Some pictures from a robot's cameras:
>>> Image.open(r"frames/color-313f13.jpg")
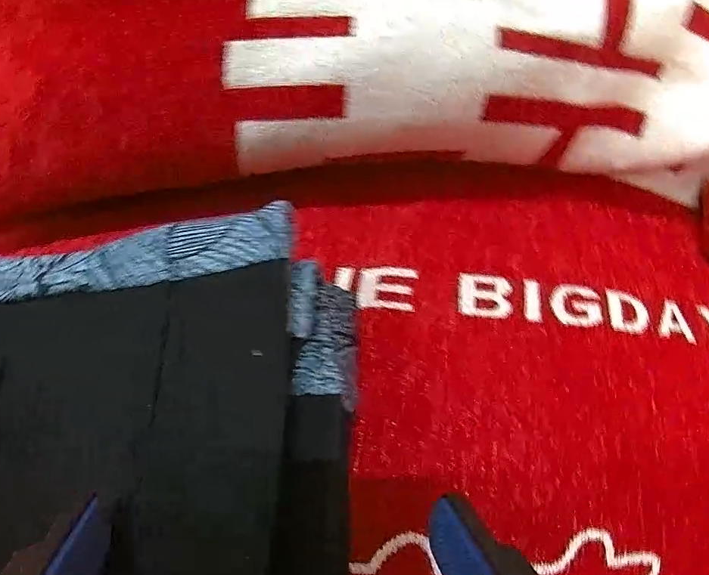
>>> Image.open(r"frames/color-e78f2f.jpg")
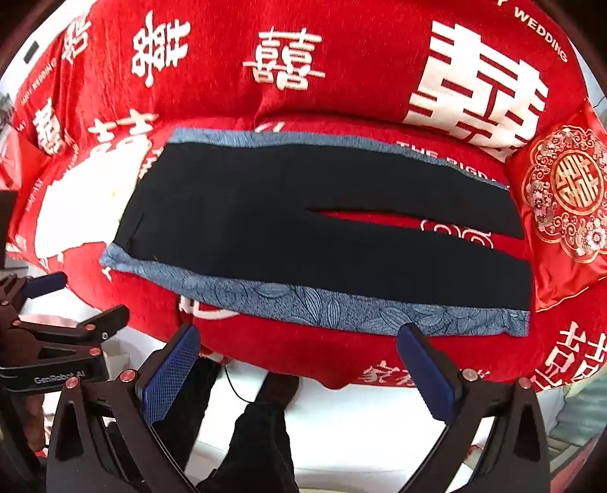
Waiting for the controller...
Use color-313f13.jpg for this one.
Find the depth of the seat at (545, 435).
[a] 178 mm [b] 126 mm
[a]
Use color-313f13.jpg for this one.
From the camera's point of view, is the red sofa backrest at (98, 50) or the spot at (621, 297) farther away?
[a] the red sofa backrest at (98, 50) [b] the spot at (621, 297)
[b]
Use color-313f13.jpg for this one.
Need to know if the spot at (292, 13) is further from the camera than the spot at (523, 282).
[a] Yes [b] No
[b]
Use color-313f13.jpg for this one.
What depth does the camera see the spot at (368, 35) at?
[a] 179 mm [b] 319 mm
[a]
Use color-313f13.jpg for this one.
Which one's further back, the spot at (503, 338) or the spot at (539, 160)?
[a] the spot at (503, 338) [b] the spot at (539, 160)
[b]
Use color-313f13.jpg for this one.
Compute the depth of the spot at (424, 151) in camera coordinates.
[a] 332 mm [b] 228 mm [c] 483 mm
[b]
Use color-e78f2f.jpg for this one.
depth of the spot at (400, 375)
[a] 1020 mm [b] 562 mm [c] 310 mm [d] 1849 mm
[c]
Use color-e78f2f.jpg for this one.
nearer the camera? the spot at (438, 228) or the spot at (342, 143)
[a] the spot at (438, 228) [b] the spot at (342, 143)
[a]
